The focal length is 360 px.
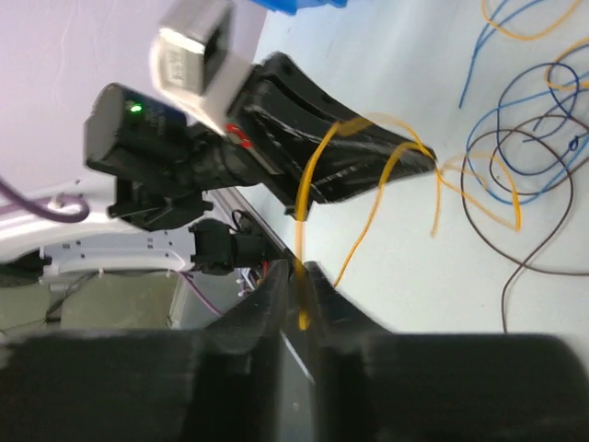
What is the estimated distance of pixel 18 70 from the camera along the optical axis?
602 millimetres

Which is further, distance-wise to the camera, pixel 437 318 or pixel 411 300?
pixel 411 300

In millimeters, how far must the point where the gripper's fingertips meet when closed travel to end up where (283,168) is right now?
108

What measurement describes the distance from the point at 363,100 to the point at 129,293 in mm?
2472

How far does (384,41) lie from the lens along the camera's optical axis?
0.465 metres

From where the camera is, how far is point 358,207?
48.8cm

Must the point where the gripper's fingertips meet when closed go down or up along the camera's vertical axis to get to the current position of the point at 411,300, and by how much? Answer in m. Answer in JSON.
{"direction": "down", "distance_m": 0.072}

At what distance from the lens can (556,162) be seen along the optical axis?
0.991 feet

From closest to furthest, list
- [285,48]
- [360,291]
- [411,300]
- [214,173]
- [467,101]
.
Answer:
[214,173], [467,101], [411,300], [360,291], [285,48]

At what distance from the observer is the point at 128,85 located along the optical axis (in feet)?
2.281

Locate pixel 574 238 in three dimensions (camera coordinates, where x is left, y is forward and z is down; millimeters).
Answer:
(-226, 292, 13)

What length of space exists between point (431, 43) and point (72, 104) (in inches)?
24.80

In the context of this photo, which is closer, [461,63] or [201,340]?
[201,340]

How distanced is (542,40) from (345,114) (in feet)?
0.741

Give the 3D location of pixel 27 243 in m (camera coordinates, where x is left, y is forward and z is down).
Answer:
(0.277, 0.363, 0.021)

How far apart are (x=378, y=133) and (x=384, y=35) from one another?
307 mm

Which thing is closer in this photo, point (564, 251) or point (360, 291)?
point (564, 251)

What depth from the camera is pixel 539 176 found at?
31.4 centimetres

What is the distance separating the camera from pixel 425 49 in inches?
16.34

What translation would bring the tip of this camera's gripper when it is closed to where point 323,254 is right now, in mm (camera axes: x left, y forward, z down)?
(-38, 391, 30)

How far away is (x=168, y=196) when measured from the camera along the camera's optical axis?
0.298m

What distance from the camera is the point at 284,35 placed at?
655 mm

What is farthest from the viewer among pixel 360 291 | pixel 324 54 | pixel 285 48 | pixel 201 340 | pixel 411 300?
pixel 285 48

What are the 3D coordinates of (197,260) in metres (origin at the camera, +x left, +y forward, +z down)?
(0.156, 0.554, 0.057)

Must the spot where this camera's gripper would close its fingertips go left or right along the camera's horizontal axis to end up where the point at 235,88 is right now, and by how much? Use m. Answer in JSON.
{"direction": "left", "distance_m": 0.036}

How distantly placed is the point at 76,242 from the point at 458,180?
0.474 metres

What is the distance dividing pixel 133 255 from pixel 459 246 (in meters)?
0.421
